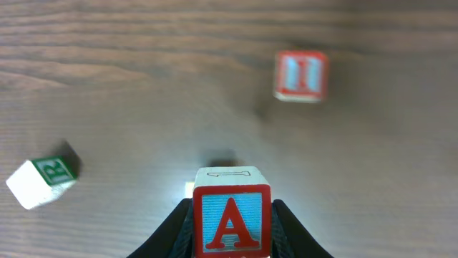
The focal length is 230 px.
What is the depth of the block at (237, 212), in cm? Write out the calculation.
Actual size: about 2.8 cm
Opposite edges: (194, 212), (270, 212)
Apparent size = 270 - 194 = 76 px
Depth = focal length * actual size / apparent size = 230 * 2.8 / 76 = 8.5 cm
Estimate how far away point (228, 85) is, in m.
0.195
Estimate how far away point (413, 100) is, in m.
0.174
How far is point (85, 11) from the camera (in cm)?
21.6
